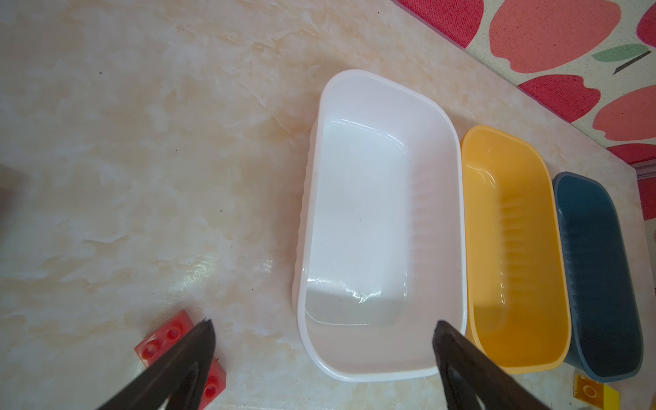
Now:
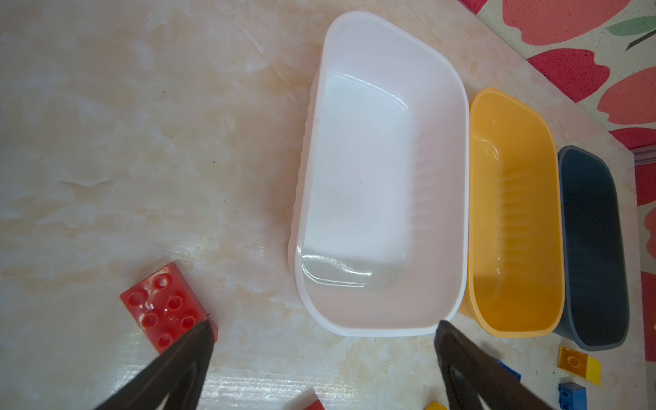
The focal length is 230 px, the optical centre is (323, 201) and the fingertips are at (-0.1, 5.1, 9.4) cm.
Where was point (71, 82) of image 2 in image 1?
[94, 148]
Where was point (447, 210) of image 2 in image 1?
[444, 245]
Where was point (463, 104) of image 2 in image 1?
[453, 142]
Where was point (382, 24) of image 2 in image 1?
[374, 79]
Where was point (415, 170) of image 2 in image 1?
[413, 204]
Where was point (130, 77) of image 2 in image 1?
[145, 139]
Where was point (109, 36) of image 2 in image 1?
[128, 104]
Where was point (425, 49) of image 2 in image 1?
[415, 96]
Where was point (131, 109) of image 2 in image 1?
[146, 168]
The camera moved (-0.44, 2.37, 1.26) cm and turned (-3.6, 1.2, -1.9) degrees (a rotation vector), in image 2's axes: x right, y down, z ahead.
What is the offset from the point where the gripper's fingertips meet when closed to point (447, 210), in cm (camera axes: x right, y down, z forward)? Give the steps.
Same point in image 1: (444, 245)
Lens distortion: small, but non-square pixels can throw off triangulation
Depth ≈ 23.3 cm
Right of the camera = (x - centre x) × depth / focal length = (447 - 323) × 23.3 / 230 = 12.6 cm
Down from the camera = (y - centre y) × depth / focal length = (210 - 201) × 23.3 / 230 = 0.9 cm
From the fingertips = (right, down, depth) - fingertips = (12.6, 0.9, 23.3) - (-0.1, 5.1, 9.4) = (12.7, -4.2, 13.9) cm
Would the fingertips close on that exact spot? no
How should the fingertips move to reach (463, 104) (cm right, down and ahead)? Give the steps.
Same point in image 1: (453, 142)
Lens distortion: small
With the camera's turn undone = (453, 142) rotated by (3.6, -1.2, 1.9) degrees = (451, 131)
Parallax in y = 131 - 104 = 27 px
Pixels from centre = 131 - 201 = -70 px
Depth = (focal length × move down - pixels from centre × move ahead) / parallax = (230 × 2.37 - (-70) × 1.26) / 27 = (545.1 - (-88.2)) / 27 = 633.3 / 27 = 23.5 cm
Right of the camera ≈ 14.4 cm
Down from the camera ≈ -9.3 cm
From the fingertips = (right, down, depth) - fingertips = (14.4, -9.3, 23.5) - (-0.1, 5.1, 9.4) = (14.5, -14.4, 14.1) cm
Would the fingertips close on that exact spot? no
